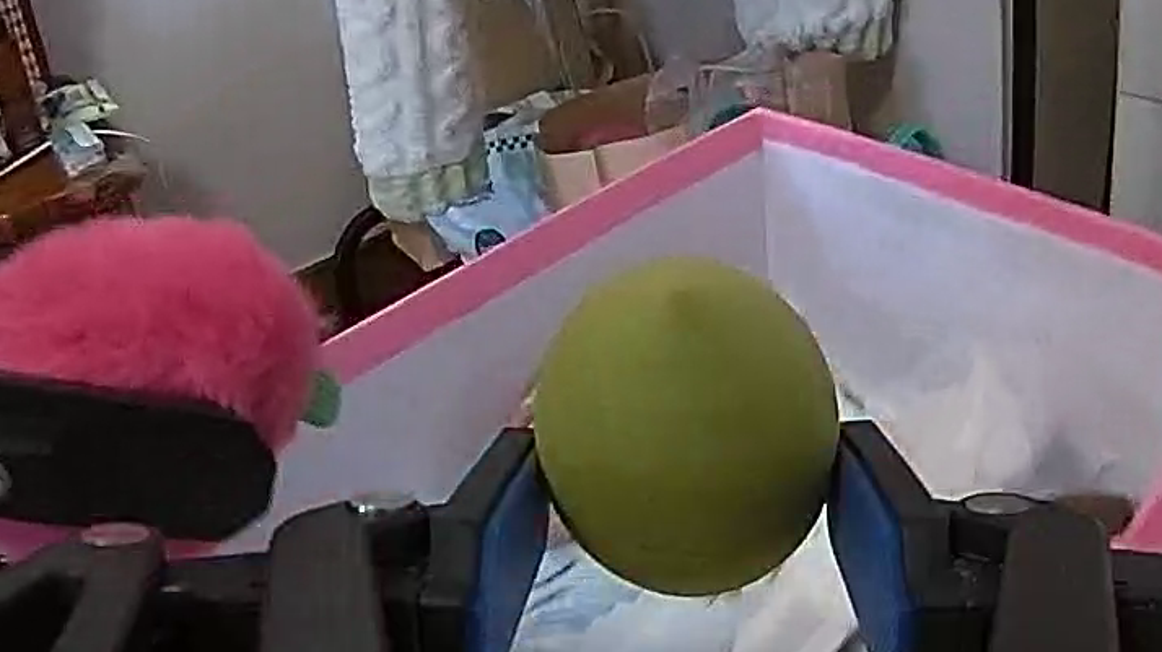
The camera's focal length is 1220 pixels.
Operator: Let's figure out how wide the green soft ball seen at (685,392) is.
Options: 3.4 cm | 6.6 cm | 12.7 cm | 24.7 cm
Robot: 3.4 cm
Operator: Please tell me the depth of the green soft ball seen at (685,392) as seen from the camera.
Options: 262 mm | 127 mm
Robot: 127 mm
